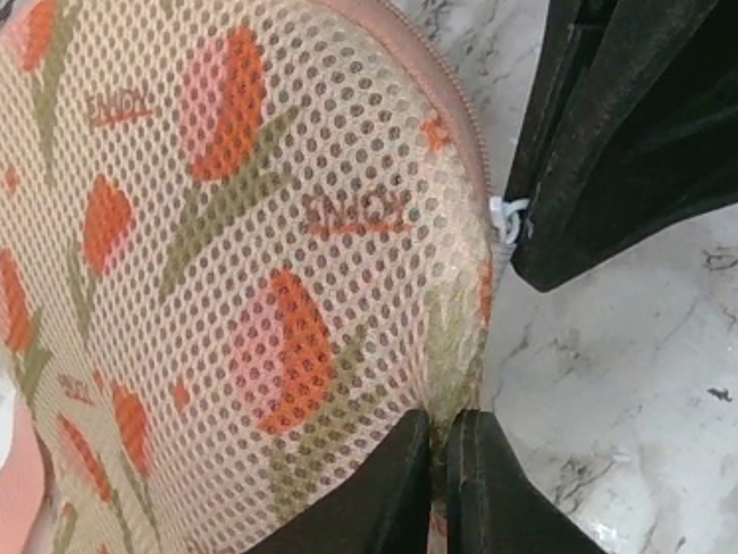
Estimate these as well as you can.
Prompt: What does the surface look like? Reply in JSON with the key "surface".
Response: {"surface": "white and grey marble pattern"}

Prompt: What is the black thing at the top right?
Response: It is a black gripper finger.

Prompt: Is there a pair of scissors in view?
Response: No, there are no scissors in view.

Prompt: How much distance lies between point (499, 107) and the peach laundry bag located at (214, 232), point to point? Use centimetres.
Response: 16.2 cm

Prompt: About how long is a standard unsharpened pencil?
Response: A standard unsharpened pencil is about 19 centimetres long.

